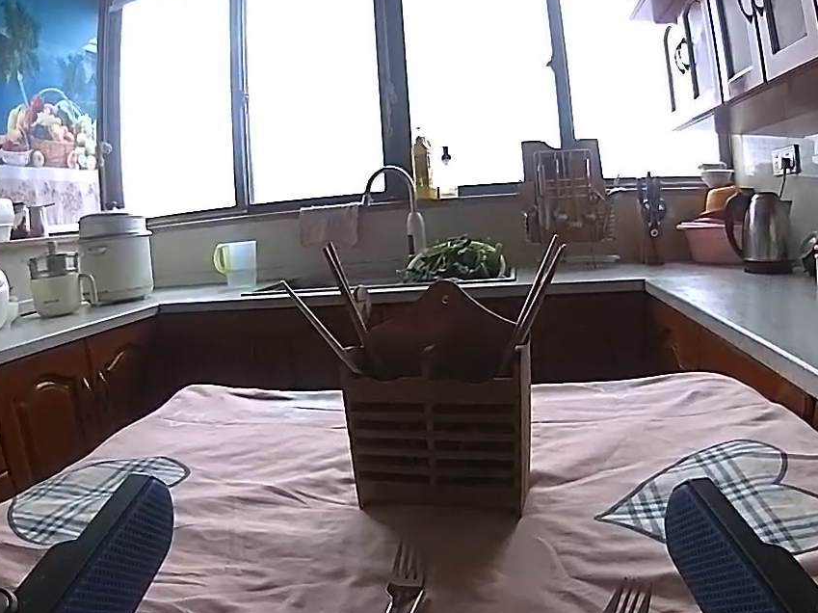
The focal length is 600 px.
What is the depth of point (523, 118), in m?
2.181
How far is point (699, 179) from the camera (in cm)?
202.7
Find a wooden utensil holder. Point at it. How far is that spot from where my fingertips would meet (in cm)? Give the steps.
Where the fingertips would meet: pixel (420, 470), depth ≈ 12.9 cm
Wooden utensil holder: pixel (427, 439), depth ≈ 46.3 cm
Forward = object depth - fingertip depth = 46.3 - 12.9 = 33.4 cm
Right of the fingertips ≈ 0.8 cm
Down from the fingertips ≈ 6.8 cm
Total distance = √(forward² + right² + down²) = √(33.4² + 0.8² + 6.8²) = 34.1 cm
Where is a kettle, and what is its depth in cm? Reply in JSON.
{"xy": [764, 248], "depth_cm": 140.1}
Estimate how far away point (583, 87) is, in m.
2.132
